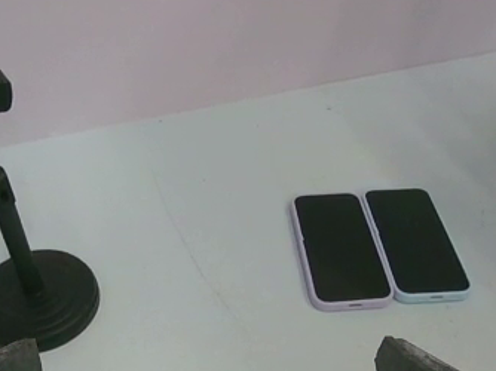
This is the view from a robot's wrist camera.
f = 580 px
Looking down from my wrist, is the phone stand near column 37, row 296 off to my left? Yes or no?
Yes

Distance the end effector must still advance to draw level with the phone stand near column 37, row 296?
Around 22.8 centimeters

